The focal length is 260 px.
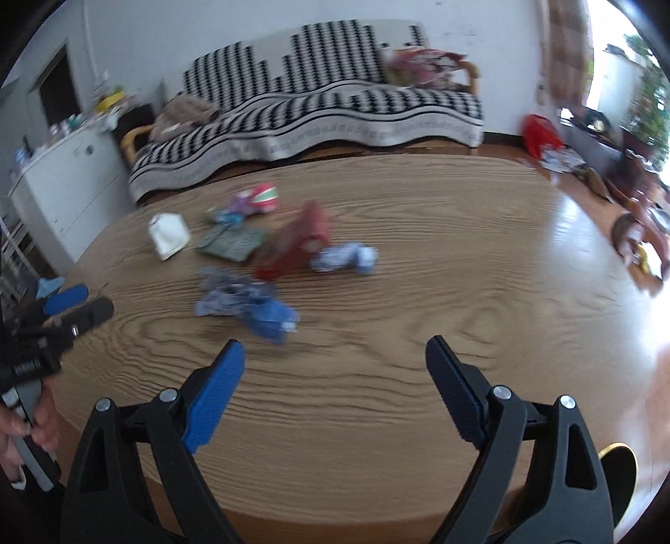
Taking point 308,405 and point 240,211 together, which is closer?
point 308,405

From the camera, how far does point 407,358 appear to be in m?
0.200

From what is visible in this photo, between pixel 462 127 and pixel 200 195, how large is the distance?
0.981 metres

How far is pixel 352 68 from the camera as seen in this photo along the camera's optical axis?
1060mm

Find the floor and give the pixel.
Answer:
[585, 198]

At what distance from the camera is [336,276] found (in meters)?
0.272

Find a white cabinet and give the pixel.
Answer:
[67,180]

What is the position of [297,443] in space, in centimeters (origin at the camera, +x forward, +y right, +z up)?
(16.4, -2.9, -12.9)

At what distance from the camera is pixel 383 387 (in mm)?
187

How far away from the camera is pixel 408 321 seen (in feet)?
0.736

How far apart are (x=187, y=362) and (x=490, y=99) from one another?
2186mm

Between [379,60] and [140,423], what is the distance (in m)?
1.593

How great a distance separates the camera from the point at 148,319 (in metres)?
0.265

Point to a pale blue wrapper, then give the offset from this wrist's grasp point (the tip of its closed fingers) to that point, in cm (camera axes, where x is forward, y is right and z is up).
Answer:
(346, 260), offset (12.5, 0.8, 5.1)

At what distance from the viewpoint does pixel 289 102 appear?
0.897 metres

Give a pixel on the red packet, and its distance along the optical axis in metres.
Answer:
(297, 243), 0.232 metres

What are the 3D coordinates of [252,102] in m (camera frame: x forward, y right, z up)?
(1.117, -0.458, 0.934)

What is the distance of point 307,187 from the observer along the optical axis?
41.5 cm

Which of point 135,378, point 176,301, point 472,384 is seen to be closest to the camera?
point 472,384

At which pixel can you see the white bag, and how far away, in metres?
[168,237], 0.333 metres

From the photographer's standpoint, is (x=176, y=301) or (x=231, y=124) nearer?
(x=176, y=301)

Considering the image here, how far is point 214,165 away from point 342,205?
2.695ft
